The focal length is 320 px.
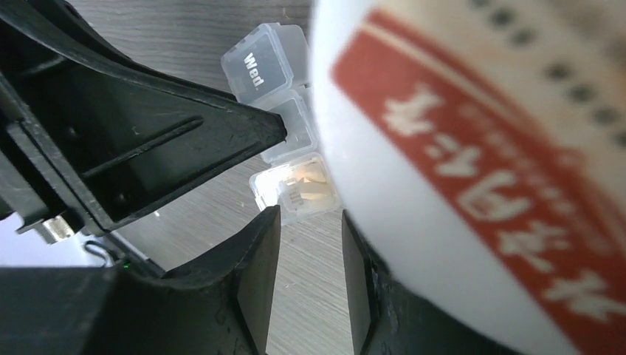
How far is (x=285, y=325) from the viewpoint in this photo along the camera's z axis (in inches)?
10.68

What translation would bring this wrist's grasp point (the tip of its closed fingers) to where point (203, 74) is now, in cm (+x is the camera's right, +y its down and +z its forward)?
(-6.9, -8.4, 5.5)

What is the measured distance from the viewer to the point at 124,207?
0.128 m

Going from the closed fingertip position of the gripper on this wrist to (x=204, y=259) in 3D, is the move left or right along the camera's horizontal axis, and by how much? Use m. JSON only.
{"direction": "left", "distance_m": 0.027}

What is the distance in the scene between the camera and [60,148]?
0.111m

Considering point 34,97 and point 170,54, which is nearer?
point 34,97

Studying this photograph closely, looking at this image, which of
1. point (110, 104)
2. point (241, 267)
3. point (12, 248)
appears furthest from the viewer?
point (12, 248)

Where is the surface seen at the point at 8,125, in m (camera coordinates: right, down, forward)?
(-0.103, -0.018, 0.106)

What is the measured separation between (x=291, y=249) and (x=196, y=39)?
0.148m

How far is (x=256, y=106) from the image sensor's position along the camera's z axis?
152 millimetres

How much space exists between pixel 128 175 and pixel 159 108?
31mm

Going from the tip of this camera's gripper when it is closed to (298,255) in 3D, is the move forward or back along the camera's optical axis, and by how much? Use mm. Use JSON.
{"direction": "forward", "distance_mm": 70}

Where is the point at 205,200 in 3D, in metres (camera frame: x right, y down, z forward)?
(-0.092, 0.018, 0.268)

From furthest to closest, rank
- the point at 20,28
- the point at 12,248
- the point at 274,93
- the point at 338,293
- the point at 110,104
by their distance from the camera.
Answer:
the point at 12,248 > the point at 338,293 > the point at 274,93 > the point at 110,104 > the point at 20,28

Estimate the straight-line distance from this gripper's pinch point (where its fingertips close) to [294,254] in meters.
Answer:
0.081

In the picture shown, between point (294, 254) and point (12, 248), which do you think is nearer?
point (294, 254)

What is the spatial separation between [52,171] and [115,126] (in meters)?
0.027

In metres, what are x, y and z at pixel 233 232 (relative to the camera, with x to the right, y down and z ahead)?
(-0.067, 0.044, 0.262)

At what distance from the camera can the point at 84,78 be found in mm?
117

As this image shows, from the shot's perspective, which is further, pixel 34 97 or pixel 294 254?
pixel 294 254

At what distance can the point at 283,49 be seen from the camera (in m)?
0.135

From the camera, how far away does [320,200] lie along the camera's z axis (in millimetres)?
153

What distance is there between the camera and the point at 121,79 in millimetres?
117

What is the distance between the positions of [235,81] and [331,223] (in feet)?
0.307

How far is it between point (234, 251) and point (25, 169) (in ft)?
0.274

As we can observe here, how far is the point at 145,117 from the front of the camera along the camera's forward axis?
0.128m

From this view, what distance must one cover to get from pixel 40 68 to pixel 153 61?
0.451 ft
